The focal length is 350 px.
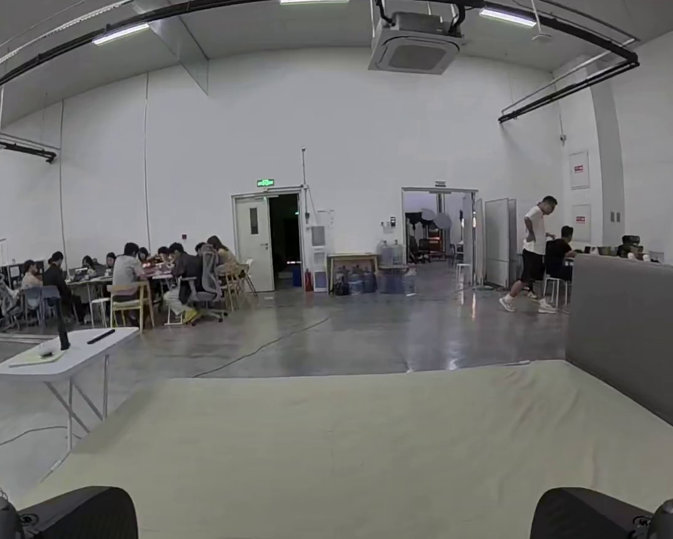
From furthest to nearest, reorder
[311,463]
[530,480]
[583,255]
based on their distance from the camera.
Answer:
[583,255] → [311,463] → [530,480]

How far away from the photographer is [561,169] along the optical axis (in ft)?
24.071

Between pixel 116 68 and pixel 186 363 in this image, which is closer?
pixel 186 363

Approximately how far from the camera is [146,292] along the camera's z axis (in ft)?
15.104

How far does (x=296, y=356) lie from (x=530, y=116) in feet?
25.973

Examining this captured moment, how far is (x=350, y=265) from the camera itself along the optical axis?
684.8cm

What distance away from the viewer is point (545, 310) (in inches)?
186.82

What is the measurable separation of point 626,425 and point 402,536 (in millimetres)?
847

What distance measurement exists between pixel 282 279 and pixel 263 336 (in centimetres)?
414.8

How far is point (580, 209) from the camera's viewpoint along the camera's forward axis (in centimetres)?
680.5

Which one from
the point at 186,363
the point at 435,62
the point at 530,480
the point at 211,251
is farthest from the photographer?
the point at 211,251

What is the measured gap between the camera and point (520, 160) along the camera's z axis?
7.289m

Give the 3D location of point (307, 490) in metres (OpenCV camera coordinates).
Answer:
(-0.068, 0.516, 0.712)

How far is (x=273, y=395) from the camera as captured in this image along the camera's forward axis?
1263 mm

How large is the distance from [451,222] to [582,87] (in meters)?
4.354

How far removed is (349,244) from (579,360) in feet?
20.015

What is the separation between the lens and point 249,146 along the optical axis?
7.028 meters

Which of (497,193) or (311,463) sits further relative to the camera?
(497,193)

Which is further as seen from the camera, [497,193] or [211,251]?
[497,193]

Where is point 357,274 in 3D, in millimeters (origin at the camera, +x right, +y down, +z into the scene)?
(406, 90, 6703)

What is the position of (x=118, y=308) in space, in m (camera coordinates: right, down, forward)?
(-3.009, 0.462, 4.215)

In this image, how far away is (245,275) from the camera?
21.388ft

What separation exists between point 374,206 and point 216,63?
482.5cm
